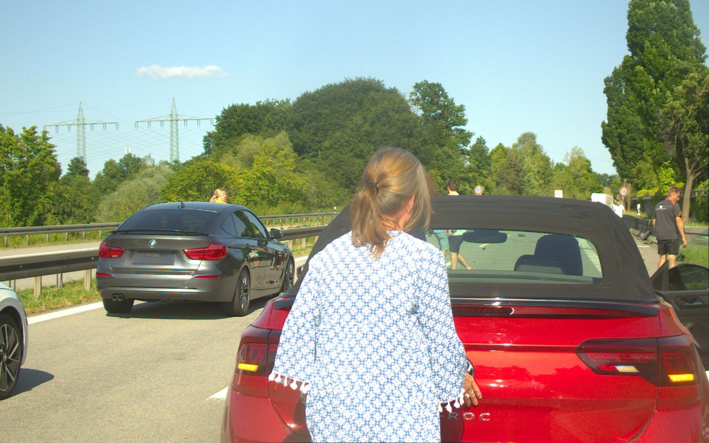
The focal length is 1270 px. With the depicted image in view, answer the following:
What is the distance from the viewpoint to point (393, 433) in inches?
138

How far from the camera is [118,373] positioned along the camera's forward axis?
11.0 meters

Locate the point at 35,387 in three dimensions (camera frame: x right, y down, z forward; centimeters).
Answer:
(-254, 135, 1014)

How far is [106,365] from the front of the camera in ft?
37.7

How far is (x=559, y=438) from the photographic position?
158 inches

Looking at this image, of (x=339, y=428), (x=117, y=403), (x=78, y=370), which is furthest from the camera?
(x=78, y=370)

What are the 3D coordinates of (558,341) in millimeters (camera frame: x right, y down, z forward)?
(661, 398, 4063)

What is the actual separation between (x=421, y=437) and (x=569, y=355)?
658 millimetres

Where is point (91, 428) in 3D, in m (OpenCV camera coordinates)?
(-1.72, 1.38, 8.32)

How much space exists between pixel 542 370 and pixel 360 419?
77 centimetres

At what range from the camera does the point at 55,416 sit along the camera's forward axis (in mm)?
8757

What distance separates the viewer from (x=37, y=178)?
2820 inches

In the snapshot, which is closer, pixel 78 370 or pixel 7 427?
pixel 7 427

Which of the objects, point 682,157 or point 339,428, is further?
point 682,157

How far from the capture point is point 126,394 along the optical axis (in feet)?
31.9

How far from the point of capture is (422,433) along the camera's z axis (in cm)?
404

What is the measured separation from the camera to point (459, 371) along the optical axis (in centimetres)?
372

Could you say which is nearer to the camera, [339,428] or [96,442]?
[339,428]

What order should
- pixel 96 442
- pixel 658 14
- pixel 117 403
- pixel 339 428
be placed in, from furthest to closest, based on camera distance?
pixel 658 14 → pixel 117 403 → pixel 96 442 → pixel 339 428

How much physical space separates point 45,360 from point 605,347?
28.0 ft

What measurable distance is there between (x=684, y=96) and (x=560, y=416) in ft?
187

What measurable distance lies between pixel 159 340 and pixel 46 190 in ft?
203

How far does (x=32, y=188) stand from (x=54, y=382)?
207 ft
